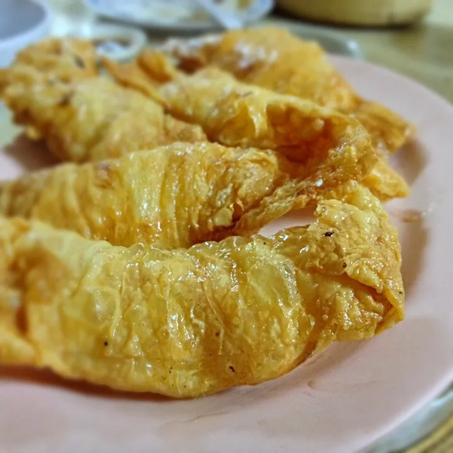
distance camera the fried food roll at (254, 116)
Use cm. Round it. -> Roughly 24 cm.
